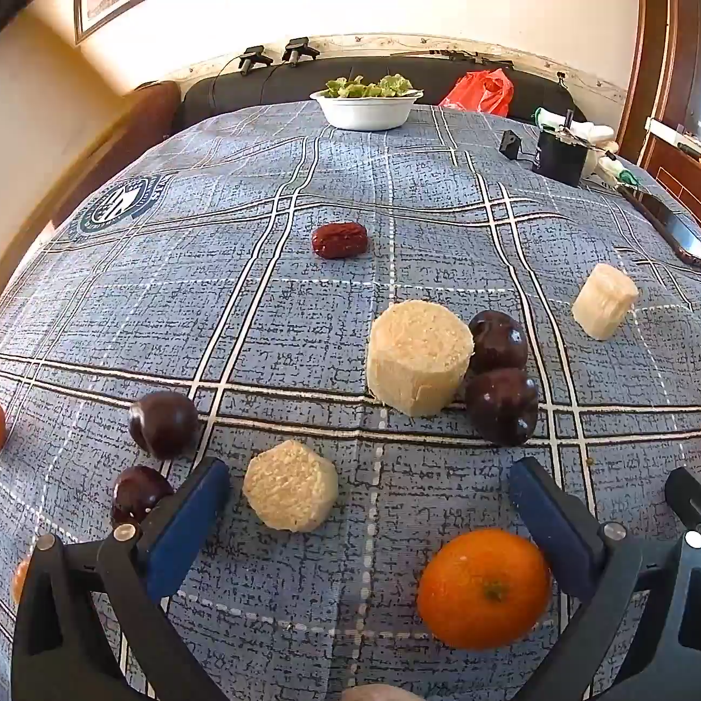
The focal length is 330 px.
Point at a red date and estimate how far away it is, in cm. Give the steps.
Pixel: (339, 239)
Opposite edges: (311, 240), (367, 240)
Span in the image = 367 - 311 = 56 px
Actual span ≈ 3.1 cm
Distance from the camera = focal length * actual span / span in the image = 330 * 3.1 / 56 = 18.3 cm
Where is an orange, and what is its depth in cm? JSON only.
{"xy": [486, 585], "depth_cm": 6.6}
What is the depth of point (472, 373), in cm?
12.9
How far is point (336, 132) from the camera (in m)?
0.352
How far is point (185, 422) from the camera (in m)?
0.104
